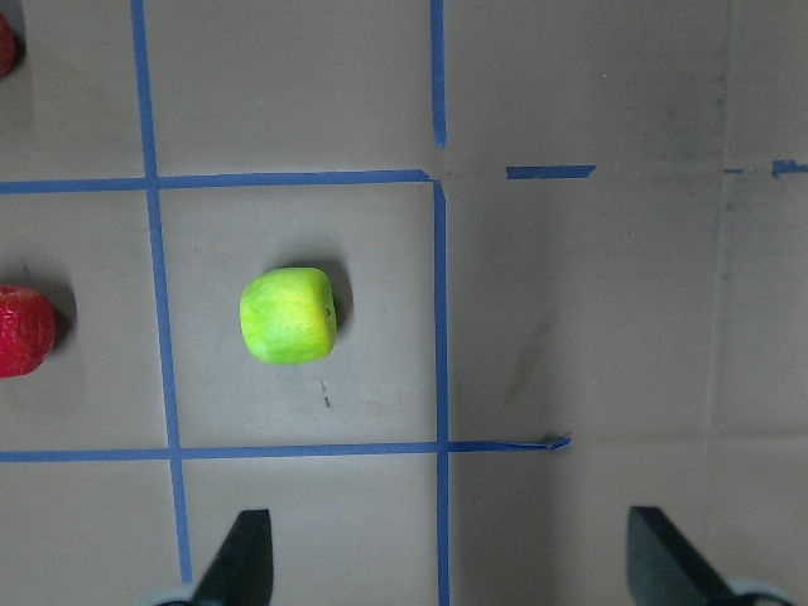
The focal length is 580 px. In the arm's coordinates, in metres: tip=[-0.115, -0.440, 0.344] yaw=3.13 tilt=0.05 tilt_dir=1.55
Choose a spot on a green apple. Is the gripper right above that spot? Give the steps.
Green apple: at (287, 303)
Where the gripper would land: (422, 310)
Offset right in the image ≈ -0.101 m
Offset up in the image ≈ 0.017 m
Image right, in the arm's axes = (cos(yaw), sin(yaw)) = (cos(3.13), sin(3.13)) = (-1.000, 0.012)
Image up, in the arm's axes = (-sin(yaw), cos(yaw)) = (-0.012, -1.000)
Move = offset right × image right + offset up × image up = -0.101 × (-1.000, 0.012) + 0.017 × (-0.012, -1.000) = (0.101, -0.018) m
Goal = tip + move = (-0.115, -0.440) + (0.101, -0.018) = (-0.014, -0.458) m
Length of the move = √(0.101² + (-0.018)²) = 0.103 m
Lined up (within 0.02 m)? 0.103 ≥ 0.02, so no
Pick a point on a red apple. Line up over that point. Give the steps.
Red apple: at (27, 312)
Where the gripper would land: (422, 310)
Offset right in the image ≈ -0.312 m
Offset up in the image ≈ 0.008 m
Image right, in the arm's axes = (cos(yaw), sin(yaw)) = (cos(3.13), sin(3.13)) = (-1.000, 0.012)
Image up, in the arm's axes = (-sin(yaw), cos(yaw)) = (-0.012, -1.000)
Move = offset right × image right + offset up × image up = -0.312 × (-1.000, 0.012) + 0.008 × (-0.012, -1.000) = (0.312, -0.012) m
Goal = tip + move = (-0.115, -0.440) + (0.312, -0.012) = (0.197, -0.452) m
Length of the move = √(0.312² + (-0.012)²) = 0.312 m
Lined up to begin with (within 0.02 m)? 0.312 ≥ 0.02, so no
